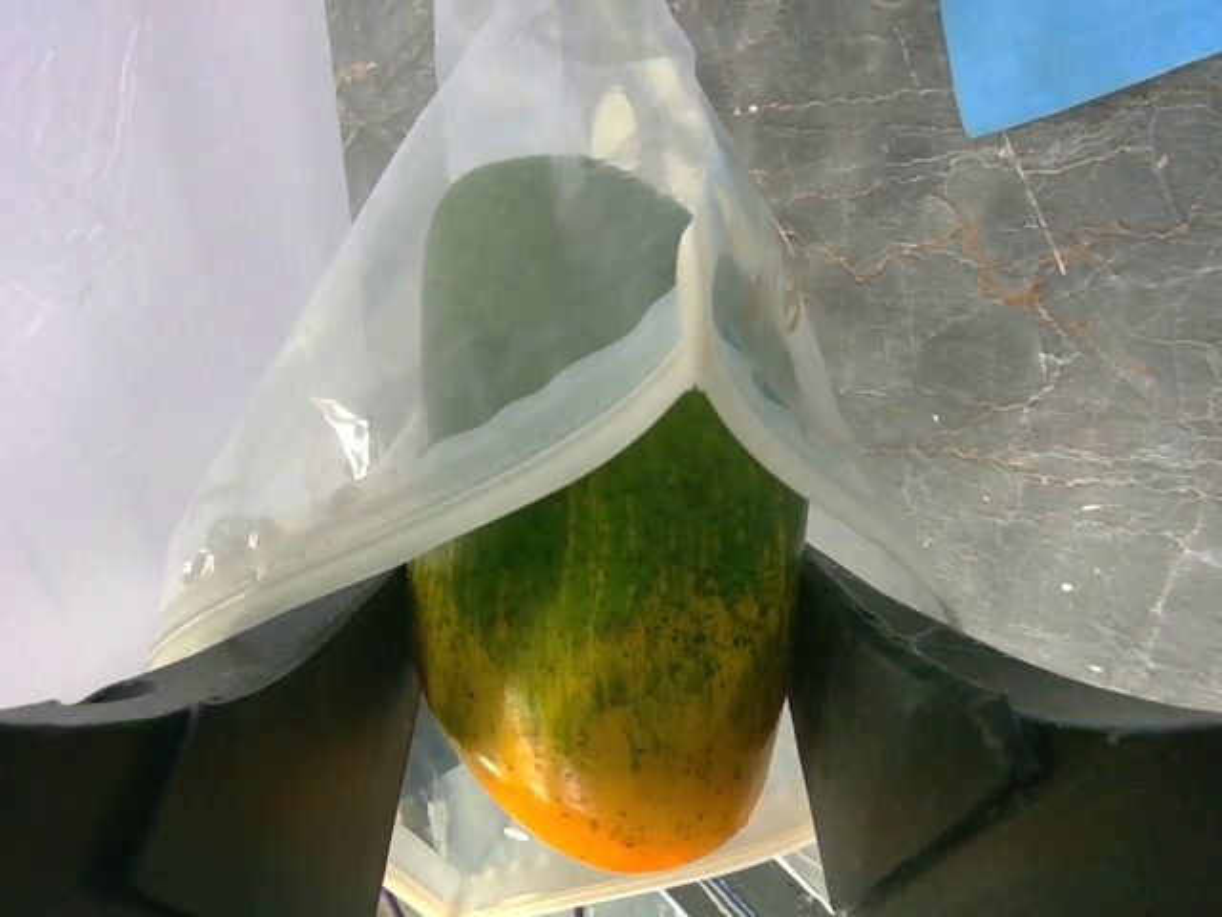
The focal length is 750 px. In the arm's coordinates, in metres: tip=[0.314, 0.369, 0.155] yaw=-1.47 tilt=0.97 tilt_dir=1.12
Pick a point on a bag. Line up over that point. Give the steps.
Bag: pixel (527, 228)
Spot straight below the gripper: (954, 395)
Error right in the picture ≈ -0.008 m
Error up in the picture ≈ 0.061 m
Picture right, in the arm's axes = (cos(yaw), sin(yaw)) = (cos(-1.47), sin(-1.47)) = (0.101, -0.995)
Picture up, in the arm's axes = (-sin(yaw), cos(yaw)) = (0.995, 0.101)
Move = error right * picture right + error up * picture up = -0.008 * (0.101, -0.995) + 0.061 * (0.995, 0.101) = (0.060, 0.014) m
Target = tip + move = (0.314, 0.369) + (0.060, 0.014) = (0.374, 0.383) m
Length of the move = sqrt(0.060^2 + 0.014^2) = 0.062 m
Lined up before the move (within 0.02 m)? 0.062 >= 0.02, so no
